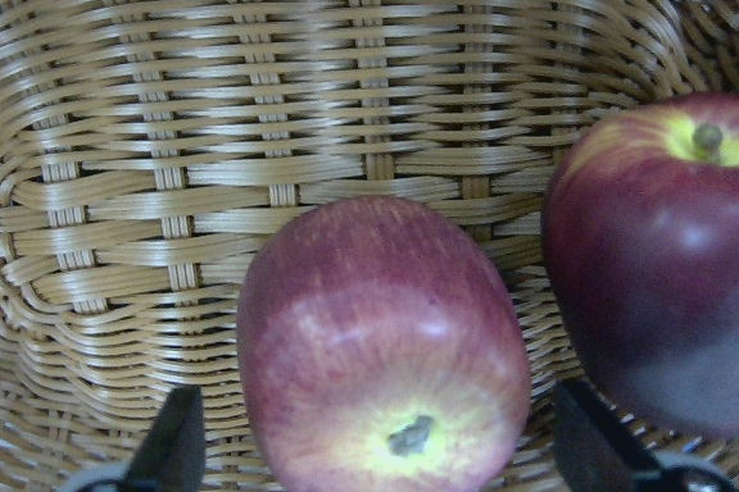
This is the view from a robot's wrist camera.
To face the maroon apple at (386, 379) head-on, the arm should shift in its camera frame up.
